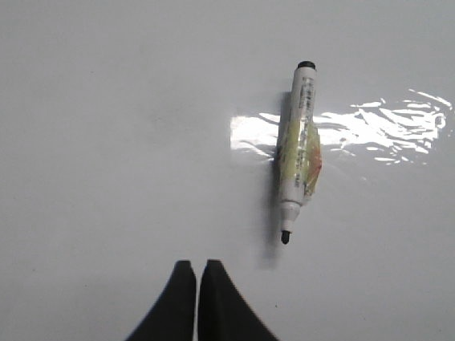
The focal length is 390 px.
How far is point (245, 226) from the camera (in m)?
0.26
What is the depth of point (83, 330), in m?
0.23
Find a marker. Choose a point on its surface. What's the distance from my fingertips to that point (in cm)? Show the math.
Where the fingertips would meet: pixel (197, 289), depth ≈ 11.6 cm
Marker: pixel (298, 148), depth ≈ 25.5 cm
Ahead = object depth - fingertip depth = 25.5 - 11.6 = 13.9 cm
Right of the fingertips ≈ 6.5 cm
Down from the fingertips ≈ -5.1 cm
Straight-line distance = √(ahead² + right² + down²) = √(13.9² + 6.5² + (-5.1)²) = 16.2 cm
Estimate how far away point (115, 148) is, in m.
0.28
